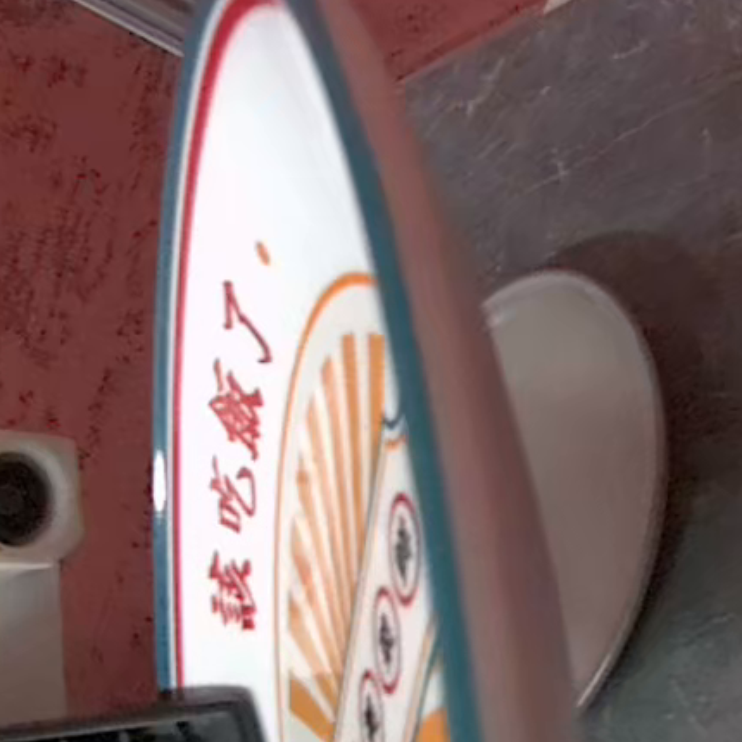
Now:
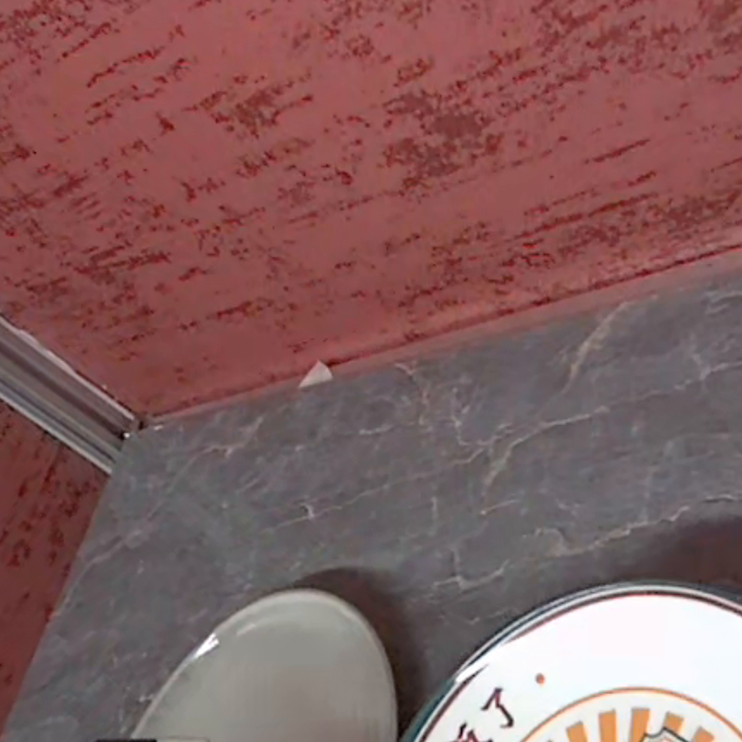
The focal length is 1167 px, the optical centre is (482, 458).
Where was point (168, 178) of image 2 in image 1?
out of view
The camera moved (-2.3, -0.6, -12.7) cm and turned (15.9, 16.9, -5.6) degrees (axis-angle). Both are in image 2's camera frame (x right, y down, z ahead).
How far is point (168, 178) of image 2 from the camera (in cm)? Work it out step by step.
Same point in image 1: out of view, so can't triangulate
Depth ~ 66.2 cm
